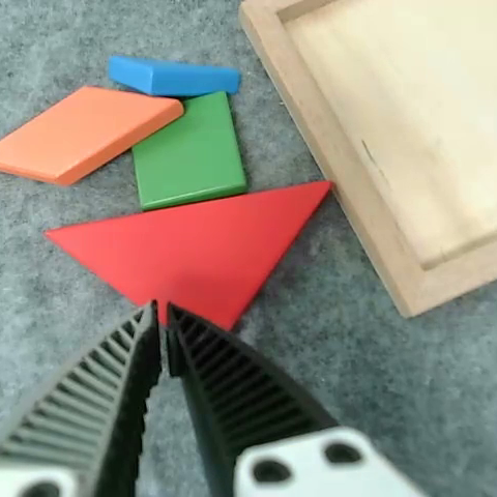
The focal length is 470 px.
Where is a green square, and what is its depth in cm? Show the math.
Position in the image: (187, 163)
Endpoints: (134, 164), (236, 141)
Size in the image = √((236 − 134)² + (164 − 141)²) = 105 px
Real size ≈ 3.6 cm
Distance = focal length × real size ÷ size in the image = 470 × 3.6 ÷ 105 = 16.1 cm
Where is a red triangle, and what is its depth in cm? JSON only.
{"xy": [204, 256], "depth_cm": 15.0}
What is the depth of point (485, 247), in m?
0.143
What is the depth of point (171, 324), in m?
0.120
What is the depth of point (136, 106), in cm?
16.0
